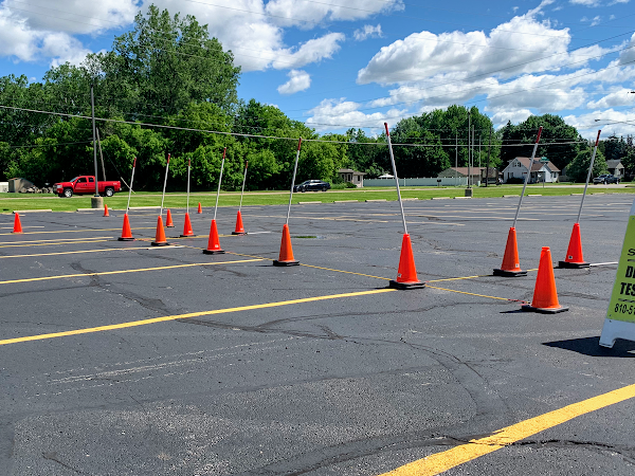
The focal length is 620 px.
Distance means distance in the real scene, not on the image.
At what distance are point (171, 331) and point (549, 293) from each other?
4.26 m

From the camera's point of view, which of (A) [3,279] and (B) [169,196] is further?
(B) [169,196]

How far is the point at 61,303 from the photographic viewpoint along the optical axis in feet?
25.1

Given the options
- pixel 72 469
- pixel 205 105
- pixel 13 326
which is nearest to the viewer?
pixel 72 469

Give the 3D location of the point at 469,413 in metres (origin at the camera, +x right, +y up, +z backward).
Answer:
(0.99, -1.15, -4.12)

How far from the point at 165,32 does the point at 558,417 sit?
80663mm

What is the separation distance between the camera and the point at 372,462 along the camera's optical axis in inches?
134

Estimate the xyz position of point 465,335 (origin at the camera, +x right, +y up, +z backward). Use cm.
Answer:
(144, -96, -615)

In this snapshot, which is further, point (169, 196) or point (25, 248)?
point (169, 196)

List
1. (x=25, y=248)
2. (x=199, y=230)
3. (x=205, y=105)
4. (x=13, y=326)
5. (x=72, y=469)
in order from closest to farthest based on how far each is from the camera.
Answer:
(x=72, y=469), (x=13, y=326), (x=25, y=248), (x=199, y=230), (x=205, y=105)

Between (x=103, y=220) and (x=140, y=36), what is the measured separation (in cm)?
6098

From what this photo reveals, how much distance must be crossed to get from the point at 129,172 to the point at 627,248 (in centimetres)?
6497

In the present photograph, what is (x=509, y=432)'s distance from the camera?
12.5 ft

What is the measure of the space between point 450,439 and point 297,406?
1045mm

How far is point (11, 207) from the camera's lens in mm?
32513

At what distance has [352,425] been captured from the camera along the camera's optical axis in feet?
12.7

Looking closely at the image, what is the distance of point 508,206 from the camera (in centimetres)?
3320

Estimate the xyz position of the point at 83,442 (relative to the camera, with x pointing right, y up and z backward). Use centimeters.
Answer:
(-139, -121, -358)

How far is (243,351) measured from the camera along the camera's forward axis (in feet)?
18.1

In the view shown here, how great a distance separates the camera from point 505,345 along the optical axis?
5.82m

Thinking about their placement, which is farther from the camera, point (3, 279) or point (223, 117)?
point (223, 117)

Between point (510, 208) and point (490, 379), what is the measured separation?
27053mm

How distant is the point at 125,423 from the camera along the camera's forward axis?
12.7 ft
